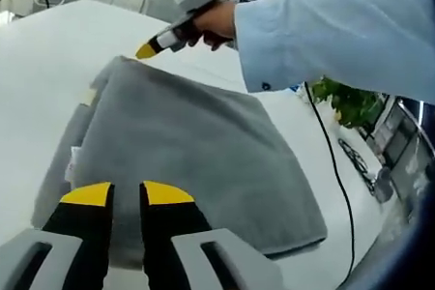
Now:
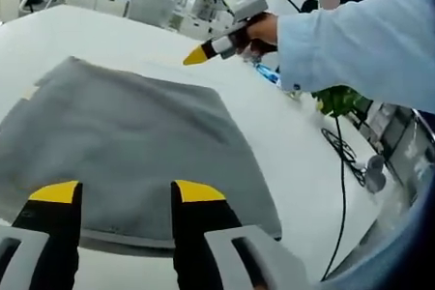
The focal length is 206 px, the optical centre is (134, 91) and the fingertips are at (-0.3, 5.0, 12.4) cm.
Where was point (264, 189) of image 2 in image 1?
[310, 197]
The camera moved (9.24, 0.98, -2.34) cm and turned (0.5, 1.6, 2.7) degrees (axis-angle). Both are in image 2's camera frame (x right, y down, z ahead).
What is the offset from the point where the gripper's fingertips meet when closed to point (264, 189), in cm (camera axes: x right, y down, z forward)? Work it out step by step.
Same point in image 1: (310, 197)
Lens distortion: too large to triangulate
Depth by eye ≈ 23.6 cm
Right of the camera ≈ 19.4 cm
Down from the camera ≈ 14.7 cm
Offset = (right, down, depth) - fingertips = (19.4, 14.7, 23.6) - (-0.3, 5.0, 12.4) = (19.7, 9.7, 11.2) cm
Would the fingertips close on that exact spot? no
